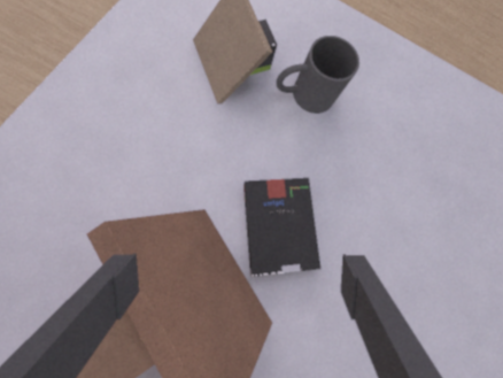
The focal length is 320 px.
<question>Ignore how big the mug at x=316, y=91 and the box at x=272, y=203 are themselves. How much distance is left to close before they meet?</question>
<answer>approximately 11.0 cm</answer>
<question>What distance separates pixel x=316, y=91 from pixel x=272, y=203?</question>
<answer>approximately 16.4 cm</answer>
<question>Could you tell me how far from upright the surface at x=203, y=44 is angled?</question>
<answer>approximately 32°</answer>
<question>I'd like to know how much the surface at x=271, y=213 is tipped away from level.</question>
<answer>approximately 0°</answer>
